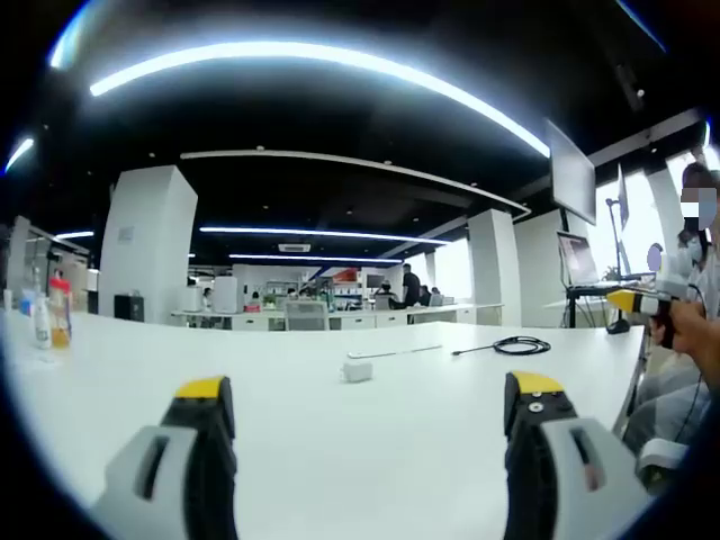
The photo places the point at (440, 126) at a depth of 2.34 metres.
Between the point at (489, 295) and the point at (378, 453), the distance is 4.68 metres.
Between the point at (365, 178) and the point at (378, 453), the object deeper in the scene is the point at (365, 178).
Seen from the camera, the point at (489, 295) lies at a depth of 4.18 metres.
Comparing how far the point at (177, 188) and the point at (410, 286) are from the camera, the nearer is the point at (177, 188).
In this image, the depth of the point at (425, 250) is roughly 6.36 metres.
